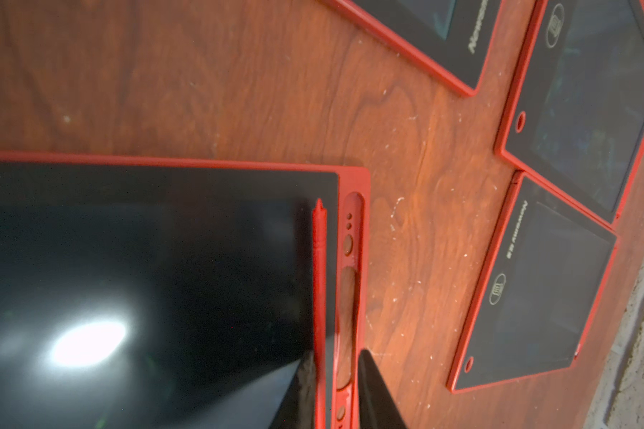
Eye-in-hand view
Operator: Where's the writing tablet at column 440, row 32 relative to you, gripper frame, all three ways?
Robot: right 2 inches, up 4 inches, forward 2 inches
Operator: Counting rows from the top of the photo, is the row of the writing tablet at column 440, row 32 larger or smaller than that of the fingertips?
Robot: smaller
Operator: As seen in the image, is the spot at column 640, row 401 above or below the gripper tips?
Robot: below
